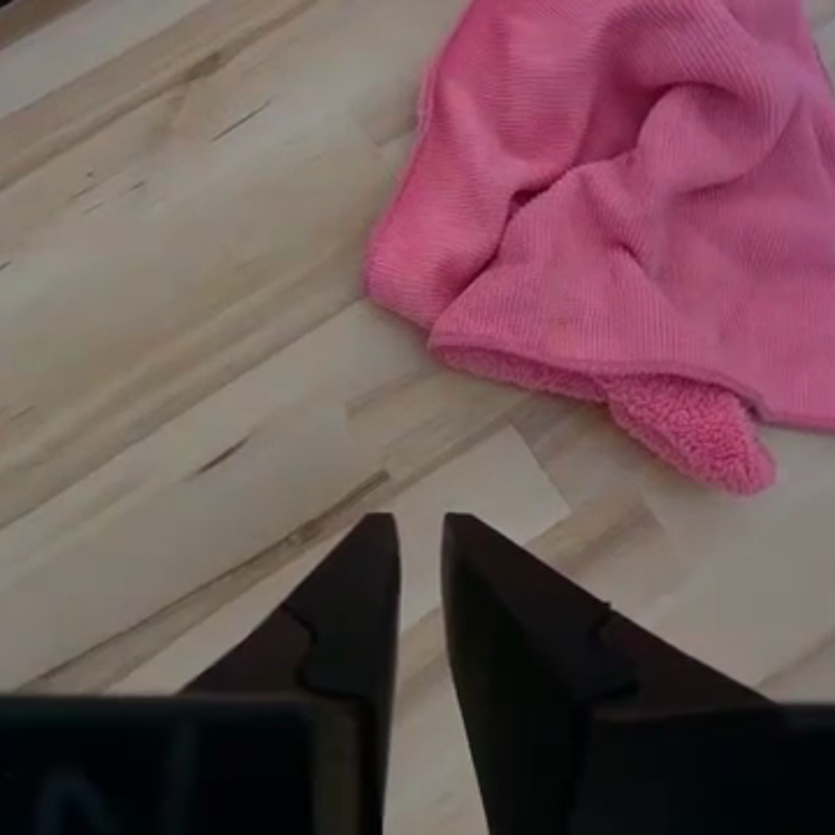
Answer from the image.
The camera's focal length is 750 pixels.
the pink cloth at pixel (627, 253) position wrt fingertips: right: 8.8 centimetres / up: 2.2 centimetres / forward: 17.7 centimetres
